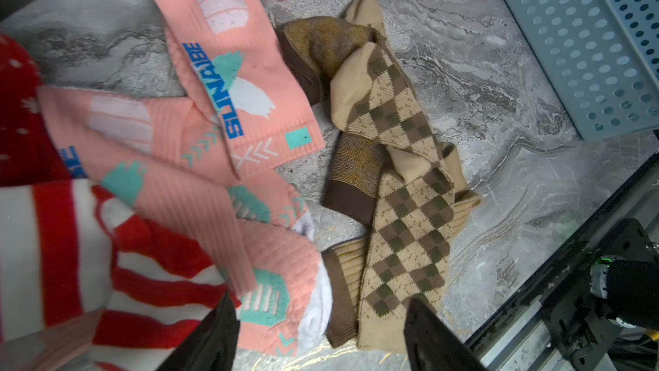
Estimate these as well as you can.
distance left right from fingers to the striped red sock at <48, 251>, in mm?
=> Left: 146 mm.
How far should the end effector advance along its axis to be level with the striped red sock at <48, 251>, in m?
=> 0.04 m.
